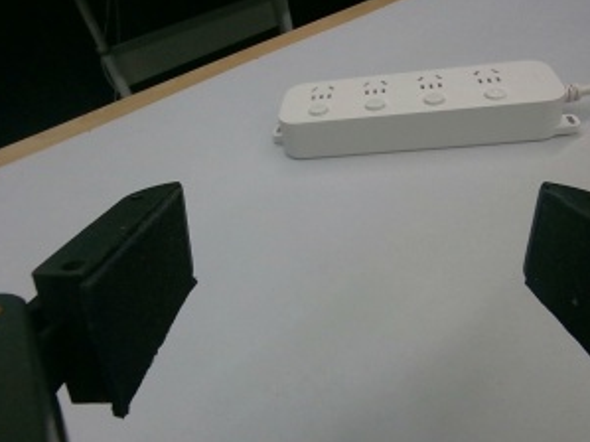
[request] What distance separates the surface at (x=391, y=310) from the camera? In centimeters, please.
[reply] Somewhere near 21.7 centimeters.
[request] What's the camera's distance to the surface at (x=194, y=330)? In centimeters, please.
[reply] The camera is 23.5 centimeters from the surface at (x=194, y=330).
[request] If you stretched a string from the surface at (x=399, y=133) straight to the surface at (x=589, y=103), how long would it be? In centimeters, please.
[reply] Around 15.7 centimeters.
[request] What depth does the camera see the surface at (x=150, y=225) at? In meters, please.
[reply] The camera is 0.087 meters from the surface at (x=150, y=225).
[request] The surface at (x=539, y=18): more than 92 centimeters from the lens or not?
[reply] no
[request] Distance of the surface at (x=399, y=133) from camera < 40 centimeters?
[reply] yes
